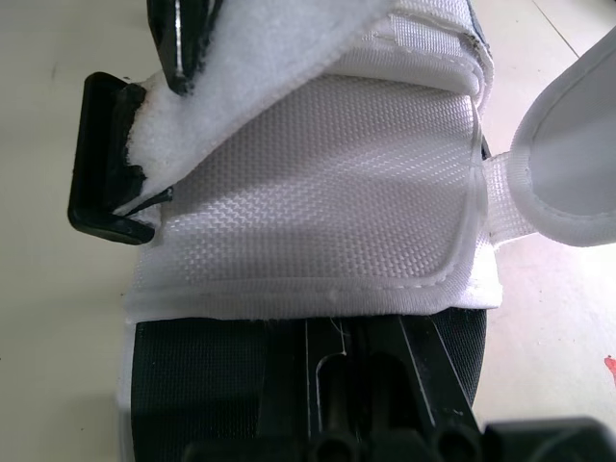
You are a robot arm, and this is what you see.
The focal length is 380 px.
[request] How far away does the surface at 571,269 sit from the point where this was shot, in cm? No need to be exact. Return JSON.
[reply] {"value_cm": 22}
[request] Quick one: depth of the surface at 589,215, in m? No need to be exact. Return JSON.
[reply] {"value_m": 0.09}
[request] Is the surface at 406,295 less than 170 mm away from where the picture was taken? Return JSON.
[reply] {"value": true}
